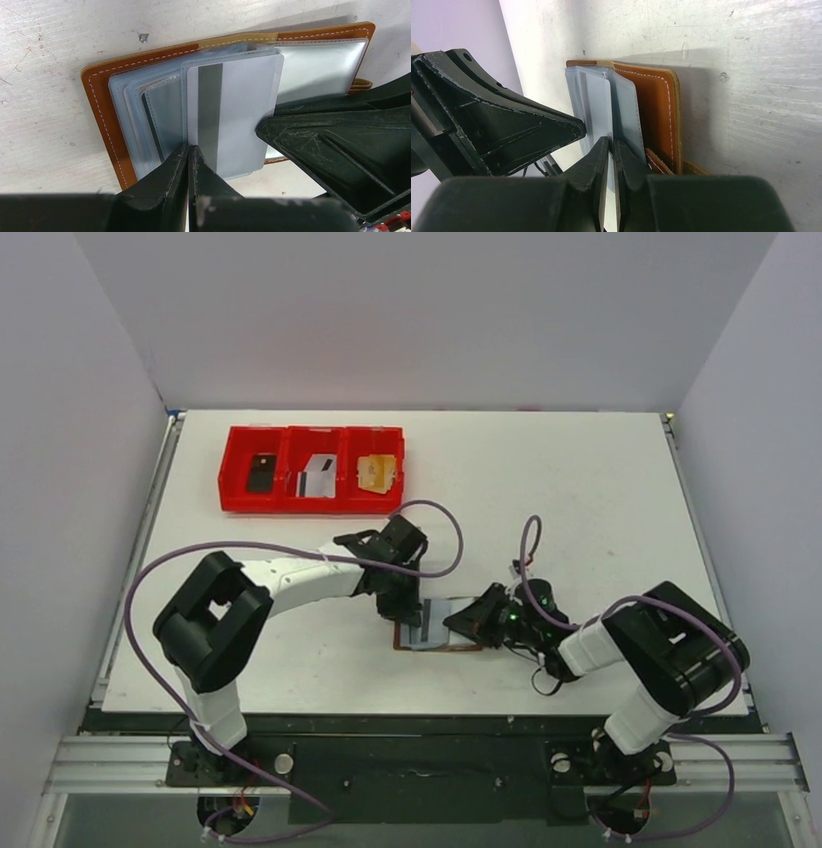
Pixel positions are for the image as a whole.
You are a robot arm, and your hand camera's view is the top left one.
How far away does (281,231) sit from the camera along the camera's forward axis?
3.0cm

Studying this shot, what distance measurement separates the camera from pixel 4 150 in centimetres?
12.2

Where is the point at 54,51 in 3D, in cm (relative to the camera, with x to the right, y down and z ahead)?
(-6.4, -2.7, 10.6)

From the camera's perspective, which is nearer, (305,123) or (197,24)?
(197,24)

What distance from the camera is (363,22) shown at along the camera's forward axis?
16.1 centimetres

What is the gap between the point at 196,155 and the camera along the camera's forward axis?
0.119 m

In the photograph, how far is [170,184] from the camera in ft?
0.275

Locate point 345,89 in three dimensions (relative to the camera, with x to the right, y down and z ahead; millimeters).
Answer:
(89, -17, 165)

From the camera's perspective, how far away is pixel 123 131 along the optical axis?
13.7 cm

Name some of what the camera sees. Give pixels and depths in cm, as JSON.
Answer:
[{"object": "credit card", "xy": [243, 111], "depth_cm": 15.0}]

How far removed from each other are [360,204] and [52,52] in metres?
0.180

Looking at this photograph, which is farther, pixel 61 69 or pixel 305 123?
pixel 305 123

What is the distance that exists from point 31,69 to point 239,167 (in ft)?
0.429

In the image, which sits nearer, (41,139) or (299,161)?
(41,139)

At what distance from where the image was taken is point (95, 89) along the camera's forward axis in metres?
0.121

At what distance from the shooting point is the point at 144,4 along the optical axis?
0.362 ft

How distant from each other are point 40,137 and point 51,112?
0.051 ft

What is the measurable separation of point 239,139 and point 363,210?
0.082m
